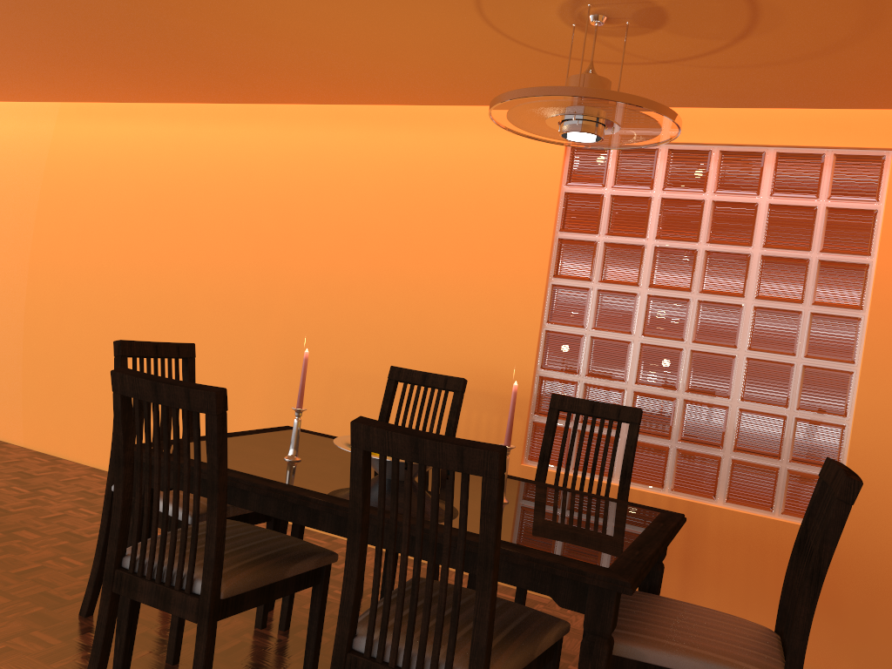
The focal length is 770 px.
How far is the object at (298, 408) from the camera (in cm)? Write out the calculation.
Edges: (304, 351), (294, 466)
True span ≈ 29.7 cm
Apparent span = √((304 - 294)² + (466 - 351)²) = 115 px
Distance = focal length · true span / apparent span = 770 · 29.7 / 115 = 198.9 cm
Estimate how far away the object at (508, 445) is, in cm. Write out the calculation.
Edges: (514, 370), (503, 504)
True span ≈ 31.9 cm
Apparent span = √((514 - 503)² + (504 - 370)²) = 134 px
Distance = focal length · true span / apparent span = 770 · 31.9 / 134 = 183.3 cm
